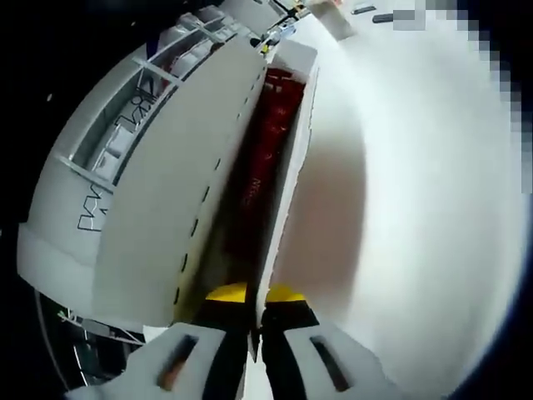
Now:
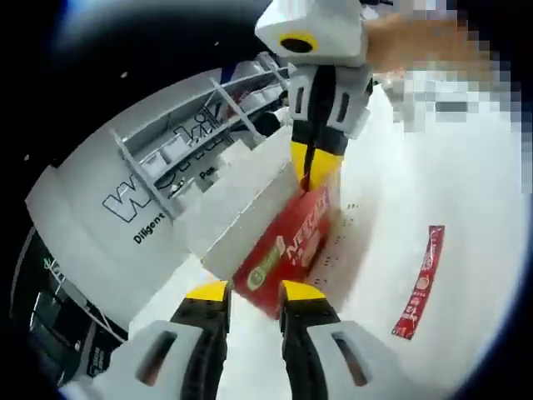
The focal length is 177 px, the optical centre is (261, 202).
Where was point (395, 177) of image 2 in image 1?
[372, 138]
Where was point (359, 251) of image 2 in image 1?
[339, 224]
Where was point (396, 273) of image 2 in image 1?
[382, 249]
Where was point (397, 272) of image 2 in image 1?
[383, 248]
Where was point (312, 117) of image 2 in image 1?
moved
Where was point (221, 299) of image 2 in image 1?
on the gripper
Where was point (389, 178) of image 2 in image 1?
[365, 140]
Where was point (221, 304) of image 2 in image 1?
on the gripper
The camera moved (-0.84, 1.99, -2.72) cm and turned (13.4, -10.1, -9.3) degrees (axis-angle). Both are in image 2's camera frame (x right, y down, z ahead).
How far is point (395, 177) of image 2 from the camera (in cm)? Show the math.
Same point in image 1: (372, 138)
Lens distortion: too large to triangulate
Depth by eye ≈ 17.7 cm
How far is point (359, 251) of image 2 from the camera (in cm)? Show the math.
Same point in image 1: (339, 224)
Lens distortion: too large to triangulate
Depth by eye ≈ 16.6 cm
